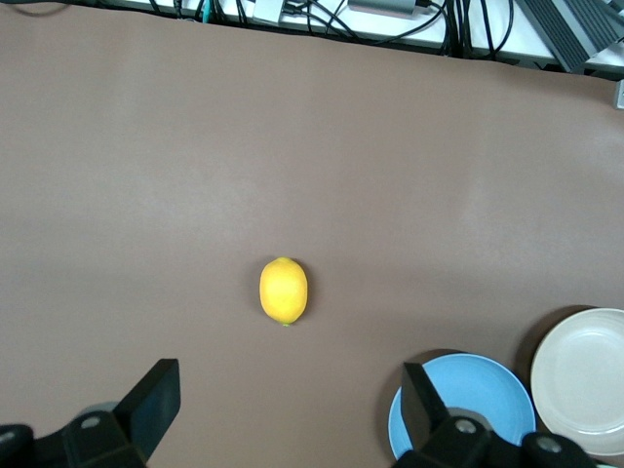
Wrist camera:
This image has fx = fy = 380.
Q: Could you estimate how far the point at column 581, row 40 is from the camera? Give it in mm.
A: ~497 millimetres
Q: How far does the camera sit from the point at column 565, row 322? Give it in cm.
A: ~51 centimetres
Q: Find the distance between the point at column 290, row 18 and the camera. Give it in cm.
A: ~55 centimetres
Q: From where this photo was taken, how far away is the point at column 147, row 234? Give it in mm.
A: ~543 millimetres
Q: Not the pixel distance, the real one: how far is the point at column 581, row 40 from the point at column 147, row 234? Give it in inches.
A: ~26 inches
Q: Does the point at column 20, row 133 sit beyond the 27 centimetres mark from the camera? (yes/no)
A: yes
